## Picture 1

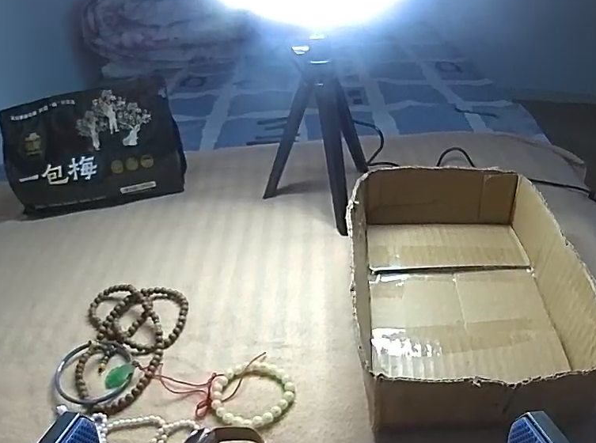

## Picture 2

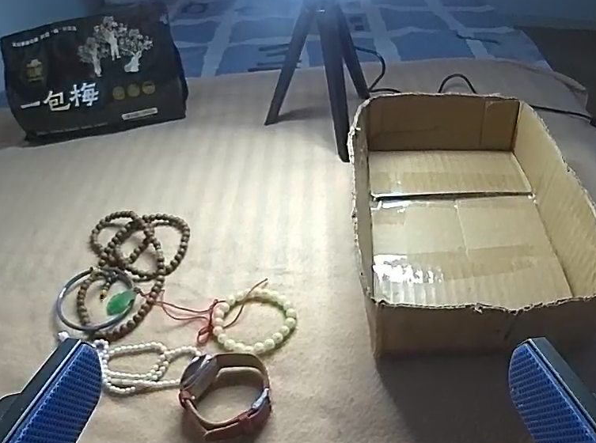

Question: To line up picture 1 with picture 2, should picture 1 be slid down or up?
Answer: up

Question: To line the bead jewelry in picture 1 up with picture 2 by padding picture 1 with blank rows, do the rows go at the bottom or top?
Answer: bottom

